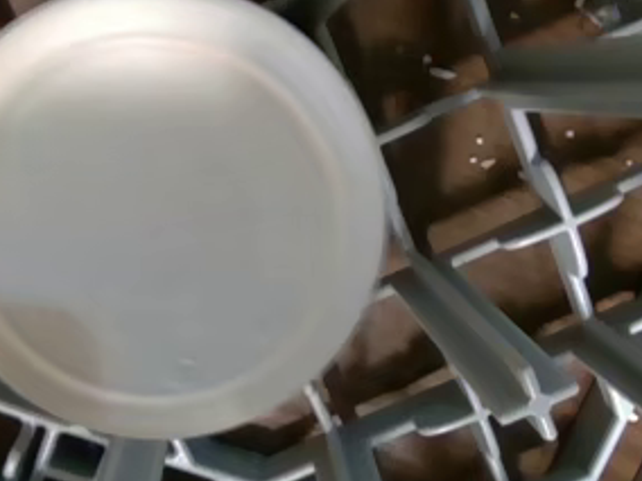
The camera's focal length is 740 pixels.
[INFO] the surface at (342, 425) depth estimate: 20.9 cm.
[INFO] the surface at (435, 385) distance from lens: 20.8 cm.
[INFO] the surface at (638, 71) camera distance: 13.1 cm.
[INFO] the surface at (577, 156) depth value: 20.1 cm.
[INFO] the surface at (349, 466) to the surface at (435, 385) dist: 3.5 cm.
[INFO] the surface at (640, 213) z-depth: 20.3 cm.
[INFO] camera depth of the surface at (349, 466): 18.9 cm.
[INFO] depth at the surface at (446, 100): 17.8 cm.
